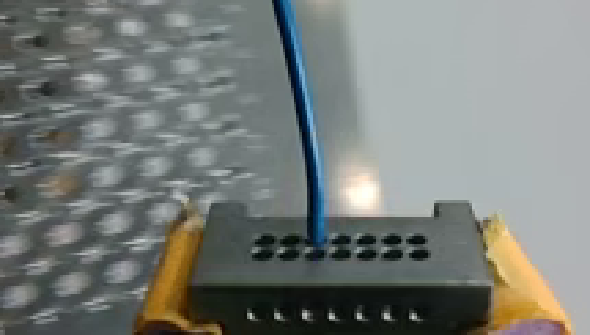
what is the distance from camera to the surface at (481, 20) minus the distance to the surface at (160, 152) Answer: roughly 55 millimeters
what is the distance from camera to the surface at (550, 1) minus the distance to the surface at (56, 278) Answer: roughly 73 millimeters
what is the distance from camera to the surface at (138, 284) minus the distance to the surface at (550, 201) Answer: roughly -65 millimeters
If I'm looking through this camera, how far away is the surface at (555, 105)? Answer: roughly 415 millimeters
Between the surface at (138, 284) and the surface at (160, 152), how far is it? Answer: roughly 55 millimeters
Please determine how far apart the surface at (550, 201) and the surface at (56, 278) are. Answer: roughly 238 millimeters
